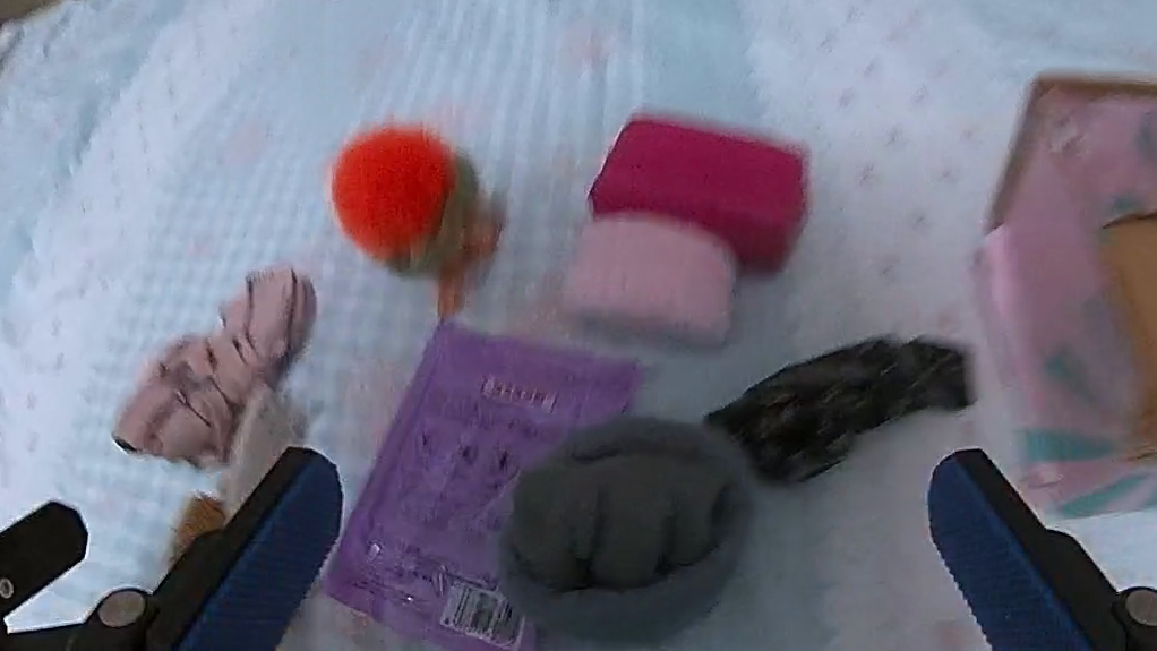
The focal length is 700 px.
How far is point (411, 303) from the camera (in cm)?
34.6
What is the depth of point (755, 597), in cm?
24.6
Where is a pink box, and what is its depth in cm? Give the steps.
Location: (727, 183)
Edges: (610, 151), (802, 218)
Span in pixels = √((802 − 610)² + (218 − 151)²) = 203 px
Physical span ≈ 10.0 cm
Depth = focal length × physical span ÷ span in pixels = 700 × 10.0 ÷ 203 = 34.5 cm
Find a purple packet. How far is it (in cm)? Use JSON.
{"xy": [488, 408], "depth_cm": 30.8}
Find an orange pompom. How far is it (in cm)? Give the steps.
Location: (393, 178)
Edges: (365, 252), (412, 127)
Span in pixels = √((412 − 365)² + (252 − 127)²) = 134 px
Physical span ≈ 6.8 cm
Depth = focal length × physical span ÷ span in pixels = 700 × 6.8 ÷ 134 = 35.5 cm
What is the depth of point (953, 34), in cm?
42.3
